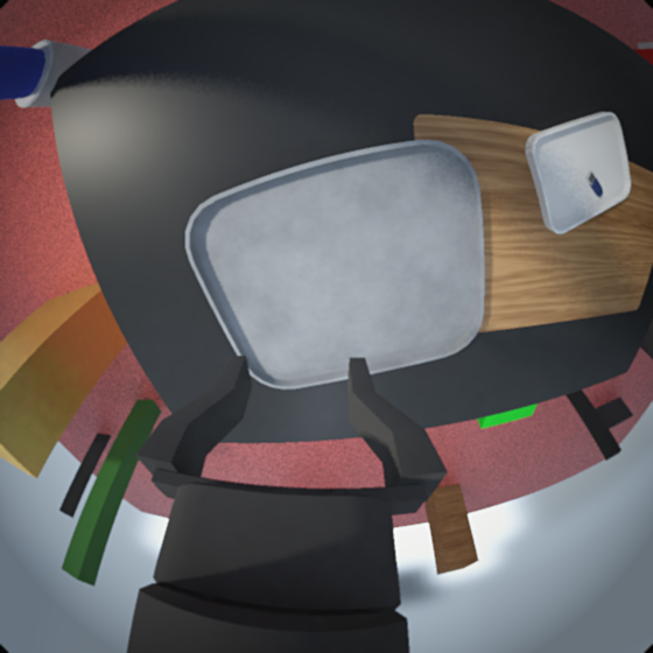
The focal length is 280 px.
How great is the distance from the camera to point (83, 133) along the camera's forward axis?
0.563ft

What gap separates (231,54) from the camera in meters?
0.153

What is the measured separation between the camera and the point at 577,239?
236mm

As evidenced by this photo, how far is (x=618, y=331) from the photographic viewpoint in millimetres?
311

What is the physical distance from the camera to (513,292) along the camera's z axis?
0.279 meters

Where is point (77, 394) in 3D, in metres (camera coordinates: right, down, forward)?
(-1.074, 0.294, 0.863)

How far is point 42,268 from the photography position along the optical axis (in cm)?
117.4

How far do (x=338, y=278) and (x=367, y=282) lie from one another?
2.9 cm

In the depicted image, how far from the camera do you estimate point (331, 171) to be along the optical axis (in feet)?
0.710

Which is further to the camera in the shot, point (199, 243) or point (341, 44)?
point (199, 243)

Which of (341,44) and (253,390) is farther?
(253,390)

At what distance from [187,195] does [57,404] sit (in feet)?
3.823

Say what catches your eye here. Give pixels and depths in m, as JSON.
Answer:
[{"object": "tray", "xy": [345, 262], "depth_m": 0.263}, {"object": "USB stick", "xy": [594, 183], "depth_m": 0.187}]

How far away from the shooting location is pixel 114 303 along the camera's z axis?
0.949ft

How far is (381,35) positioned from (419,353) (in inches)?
13.28

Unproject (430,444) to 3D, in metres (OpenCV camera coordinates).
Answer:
(0.034, 0.038, 0.081)

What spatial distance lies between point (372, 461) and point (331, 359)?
2.155 metres

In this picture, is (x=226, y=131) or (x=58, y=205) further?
(x=58, y=205)
